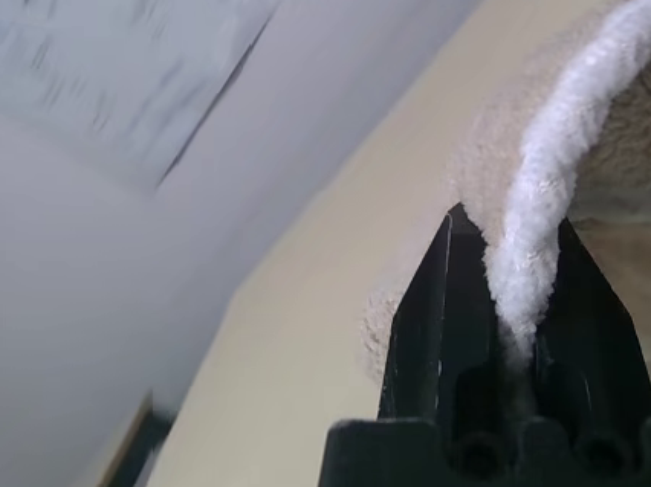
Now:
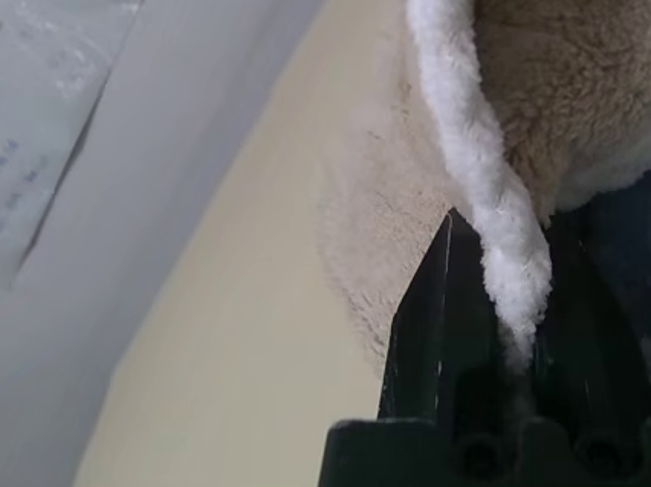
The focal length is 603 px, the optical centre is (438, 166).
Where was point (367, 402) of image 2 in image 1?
hidden
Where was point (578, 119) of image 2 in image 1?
moved
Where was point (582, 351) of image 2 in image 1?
on the gripper
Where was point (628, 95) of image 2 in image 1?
moved
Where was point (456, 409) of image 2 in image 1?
on the gripper
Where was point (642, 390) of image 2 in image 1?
on the gripper
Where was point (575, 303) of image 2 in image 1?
on the gripper
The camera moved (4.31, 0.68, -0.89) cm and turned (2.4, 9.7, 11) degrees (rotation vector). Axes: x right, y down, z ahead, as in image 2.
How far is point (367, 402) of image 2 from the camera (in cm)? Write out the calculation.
Match in image 1: hidden, so can't triangulate
Estimated depth ~ 32.5 cm
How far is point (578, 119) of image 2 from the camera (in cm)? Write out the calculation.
Match in image 1: it moved, so can't triangulate
Estimated depth ~ 10.4 cm
